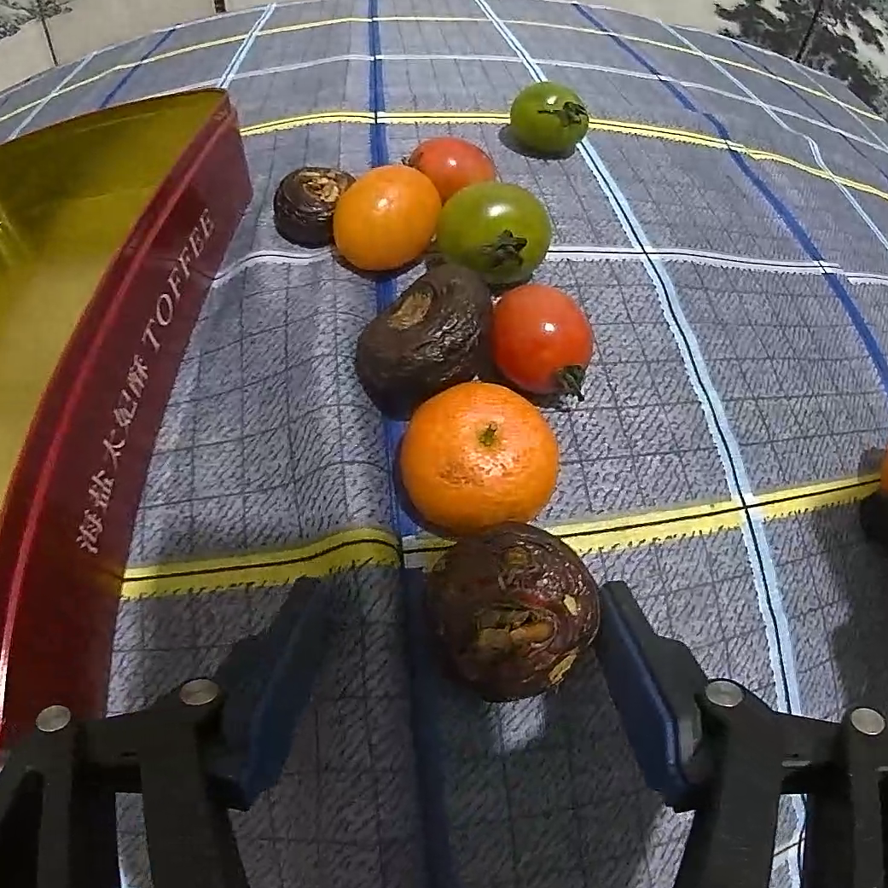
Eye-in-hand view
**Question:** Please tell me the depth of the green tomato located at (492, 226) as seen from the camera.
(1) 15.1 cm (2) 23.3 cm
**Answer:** 1

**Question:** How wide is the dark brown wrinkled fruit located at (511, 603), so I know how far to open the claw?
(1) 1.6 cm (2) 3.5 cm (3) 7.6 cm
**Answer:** 2

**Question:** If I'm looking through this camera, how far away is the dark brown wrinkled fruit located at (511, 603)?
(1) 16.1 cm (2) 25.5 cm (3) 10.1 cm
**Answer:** 3

